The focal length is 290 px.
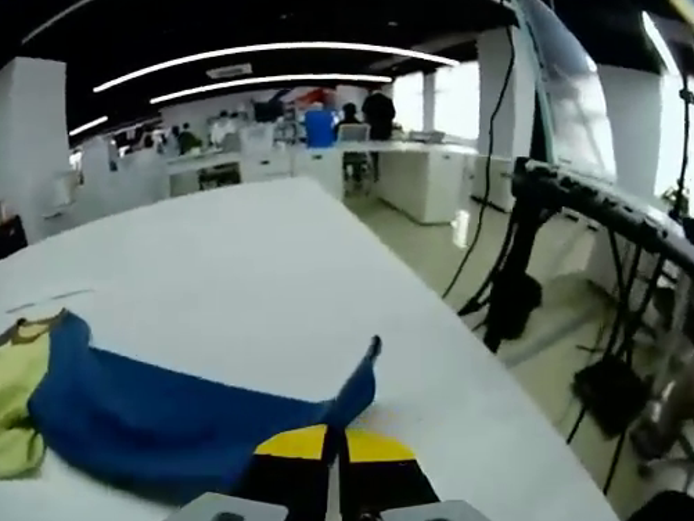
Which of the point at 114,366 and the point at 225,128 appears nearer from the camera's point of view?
the point at 114,366

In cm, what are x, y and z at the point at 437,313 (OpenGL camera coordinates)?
(8.6, -4.9, -26.8)

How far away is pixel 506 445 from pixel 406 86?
6.142m

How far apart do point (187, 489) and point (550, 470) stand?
0.222 m

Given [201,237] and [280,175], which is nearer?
[201,237]

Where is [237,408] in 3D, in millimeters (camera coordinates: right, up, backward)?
(-72, -97, -168)

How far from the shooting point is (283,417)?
163 millimetres

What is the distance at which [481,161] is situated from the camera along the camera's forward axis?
3.314 meters

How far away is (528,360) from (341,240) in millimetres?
1294

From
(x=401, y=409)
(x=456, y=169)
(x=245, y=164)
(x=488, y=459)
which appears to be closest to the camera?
(x=488, y=459)

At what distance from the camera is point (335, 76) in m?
5.106

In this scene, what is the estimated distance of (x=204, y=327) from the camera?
0.822ft

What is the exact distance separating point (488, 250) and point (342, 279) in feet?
7.802

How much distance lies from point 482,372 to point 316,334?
0.141 m

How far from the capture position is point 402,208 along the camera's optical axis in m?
3.137

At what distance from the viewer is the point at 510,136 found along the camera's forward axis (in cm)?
301.3

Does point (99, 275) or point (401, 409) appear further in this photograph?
point (99, 275)

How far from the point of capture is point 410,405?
0.178 metres

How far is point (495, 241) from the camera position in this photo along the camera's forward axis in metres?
2.525

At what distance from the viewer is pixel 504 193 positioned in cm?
320.1

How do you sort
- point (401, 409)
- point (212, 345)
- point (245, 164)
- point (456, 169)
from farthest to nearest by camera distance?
point (456, 169), point (245, 164), point (212, 345), point (401, 409)

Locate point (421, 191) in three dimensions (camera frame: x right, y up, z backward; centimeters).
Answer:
(73.0, 67.6, -277.0)

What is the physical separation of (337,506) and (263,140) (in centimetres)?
231.4
